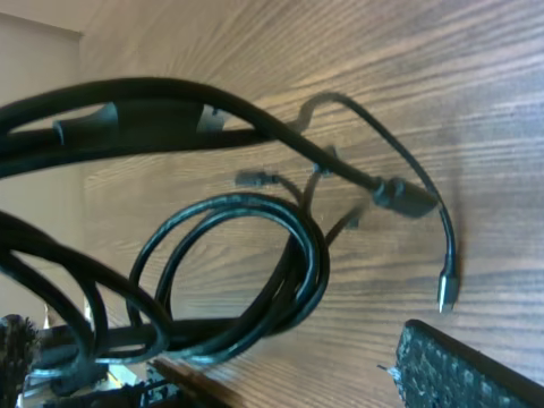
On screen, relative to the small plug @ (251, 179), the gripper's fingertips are lower.
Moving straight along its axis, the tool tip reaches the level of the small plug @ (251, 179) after 32 centimeters.
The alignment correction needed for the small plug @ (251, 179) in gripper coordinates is 3 centimeters right and 8 centimeters down.
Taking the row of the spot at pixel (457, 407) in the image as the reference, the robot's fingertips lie above it.
